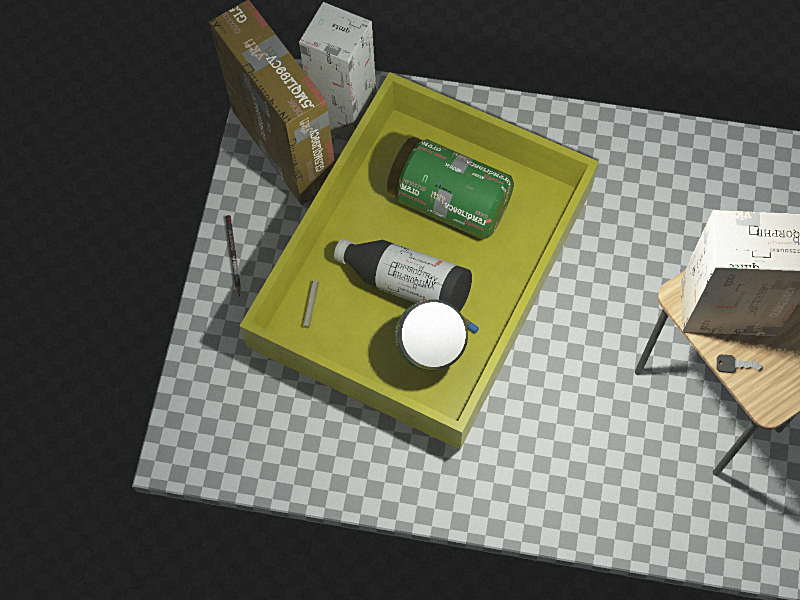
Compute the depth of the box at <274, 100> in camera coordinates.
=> Maybe 154 centimeters.
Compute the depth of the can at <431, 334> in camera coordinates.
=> Maybe 155 centimeters.
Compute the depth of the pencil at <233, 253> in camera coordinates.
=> Maybe 169 centimeters.
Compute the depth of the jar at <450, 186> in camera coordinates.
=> Maybe 163 centimeters.
